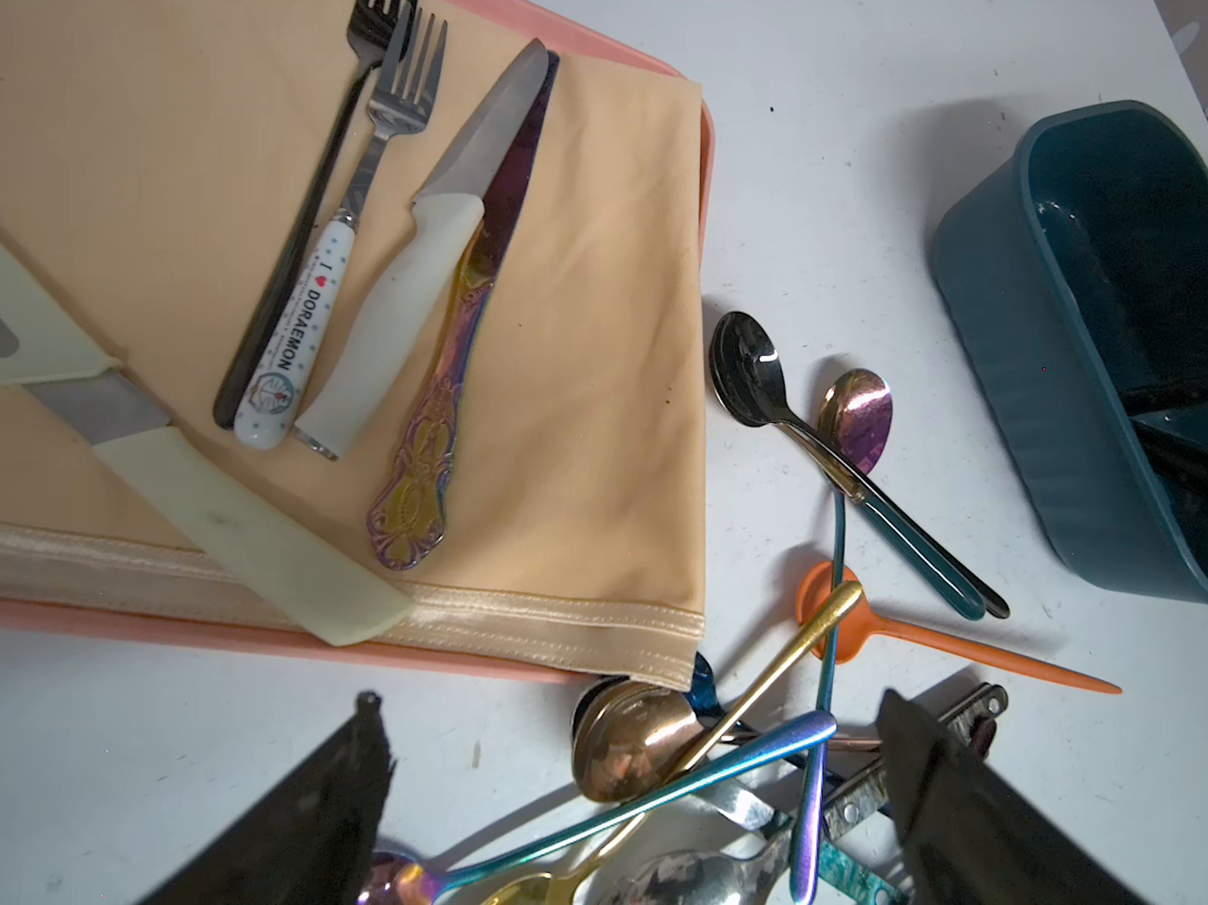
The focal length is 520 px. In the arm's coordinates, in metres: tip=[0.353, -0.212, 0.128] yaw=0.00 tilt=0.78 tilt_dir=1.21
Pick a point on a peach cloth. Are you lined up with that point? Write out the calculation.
Peach cloth: pixel (578, 339)
Spot straight below the gripper: (543, 649)
Error right in the picture ~ 0.011 m
Error up in the picture ~ 0.117 m
Picture right, in the arm's axes = (cos(yaw), sin(yaw)) = (cos(0.00), sin(0.00)) = (1.000, 0.000)
Picture up, in the arm's axes = (-sin(yaw), cos(yaw)) = (0.000, 1.000)
Move = error right * picture right + error up * picture up = 0.011 * (1.000, 0.000) + 0.117 * (0.000, 1.000) = (0.011, 0.117) m
New position = tip + move = (0.353, -0.212) + (0.011, 0.117) = (0.364, -0.095) m
Length of the move = sqrt(0.011**2 + 0.117**2) = 0.118 m
Lined up (within 0.02 m)? 0.118 >= 0.02, so no
